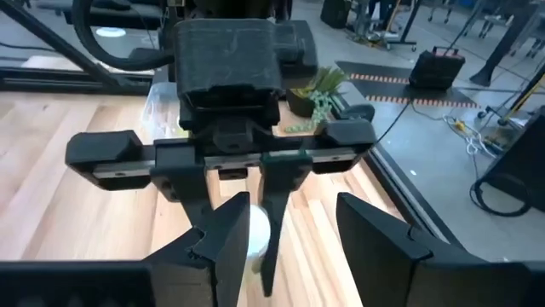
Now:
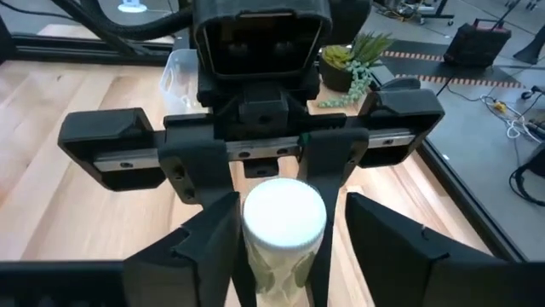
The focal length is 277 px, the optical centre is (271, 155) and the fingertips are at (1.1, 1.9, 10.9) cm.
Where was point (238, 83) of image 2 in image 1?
[213, 115]
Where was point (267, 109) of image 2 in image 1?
[235, 140]
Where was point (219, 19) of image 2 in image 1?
[196, 90]
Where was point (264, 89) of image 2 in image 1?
[234, 123]
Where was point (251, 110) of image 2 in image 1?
[222, 141]
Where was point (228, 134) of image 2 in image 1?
[206, 151]
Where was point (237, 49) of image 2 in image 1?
[211, 97]
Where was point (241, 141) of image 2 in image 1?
[216, 156]
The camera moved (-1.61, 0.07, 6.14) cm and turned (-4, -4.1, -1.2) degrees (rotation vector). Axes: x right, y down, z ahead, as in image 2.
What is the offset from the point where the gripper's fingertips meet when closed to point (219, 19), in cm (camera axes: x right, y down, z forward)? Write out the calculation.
In image 1: (196, 90)
Lens distortion: small
Corrected for the turn = (196, 90) rotated by (4, 4.1, 1.2) degrees = (217, 69)
Shift in y = 69 − 19 = 50 px
Pixels from centre = 69 − 155 = -86 px
Depth = (focal length × move down − pixels from centre × move ahead) ÷ shift = (277 × 0.07 − (-86) × 6.14) ÷ 50 = (19.39 − (-528.04)) ÷ 50 = 547.43 ÷ 50 = 10.9 cm
Right of the camera = (x − centre x) × depth ÷ focal length = (219 − 271) × 10.9 ÷ 277 = -2.0 cm
Down from the camera = (y − centre y) × depth ÷ focal length = (19 − 155) × 10.9 ÷ 277 = -5.4 cm
From the fingertips = (right, down, depth) − fingertips = (-2.0, -5.4, 10.9) − (1.1, 1.9, 10.9) = (-3.1, -7.3, 0.0) cm
Between the fingers? no
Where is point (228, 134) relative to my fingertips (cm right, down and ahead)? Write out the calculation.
In image 1: (206, 151)
Lens distortion: small
Corrected for the turn = (206, 151) rotated by (4, 4.1, 1.2) degrees = (227, 131)
Shift in y = 131 − 134 = -3 px, too small to triangulate
Depth ≈ 14.6 cm
Right of the camera = (x − centre x) × depth ÷ focal length = (228 − 271) × 14.6 ÷ 277 = -2.3 cm
Down from the camera = (y − centre y) × depth ÷ focal length = (134 − 155) × 14.6 ÷ 277 = -1.1 cm
From the fingertips = (right, down, depth) − fingertips = (-2.3, -1.1, 14.6) − (1.1, 1.9, 10.9) = (-3.4, -3.0, 3.7) cm
Between the fingers? no
